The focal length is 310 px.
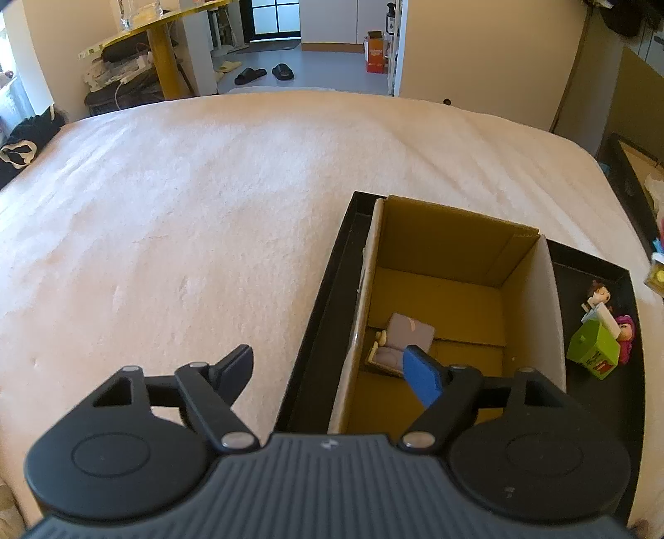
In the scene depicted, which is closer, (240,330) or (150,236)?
(240,330)

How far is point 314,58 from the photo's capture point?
6.139 ft

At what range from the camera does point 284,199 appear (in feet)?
1.191

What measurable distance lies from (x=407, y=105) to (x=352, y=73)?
1.500 metres

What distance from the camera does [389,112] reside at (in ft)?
1.638

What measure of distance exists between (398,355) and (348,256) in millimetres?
126

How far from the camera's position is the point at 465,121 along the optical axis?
49.3 centimetres

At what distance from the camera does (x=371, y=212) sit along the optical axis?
329mm

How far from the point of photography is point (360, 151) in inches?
16.75

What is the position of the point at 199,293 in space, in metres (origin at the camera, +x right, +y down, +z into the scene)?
(-0.127, 0.016, 0.287)

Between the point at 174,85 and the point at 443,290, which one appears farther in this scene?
the point at 174,85

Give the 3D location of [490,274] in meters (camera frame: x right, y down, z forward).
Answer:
(0.152, -0.003, 0.261)

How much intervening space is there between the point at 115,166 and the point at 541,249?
2.097 ft

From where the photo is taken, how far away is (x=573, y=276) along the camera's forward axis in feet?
0.948

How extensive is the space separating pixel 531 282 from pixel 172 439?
0.846 ft

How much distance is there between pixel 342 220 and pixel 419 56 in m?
1.270

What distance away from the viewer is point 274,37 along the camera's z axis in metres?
2.241

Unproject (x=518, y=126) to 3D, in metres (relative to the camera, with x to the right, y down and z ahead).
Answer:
(0.397, -0.315, 0.499)

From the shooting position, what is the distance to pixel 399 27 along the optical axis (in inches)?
44.03

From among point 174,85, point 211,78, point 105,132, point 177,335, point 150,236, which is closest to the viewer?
point 177,335

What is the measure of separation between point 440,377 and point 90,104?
161.1 centimetres

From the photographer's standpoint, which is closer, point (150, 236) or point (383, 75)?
point (150, 236)

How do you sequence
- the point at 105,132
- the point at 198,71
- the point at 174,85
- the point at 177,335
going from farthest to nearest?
1. the point at 198,71
2. the point at 174,85
3. the point at 105,132
4. the point at 177,335
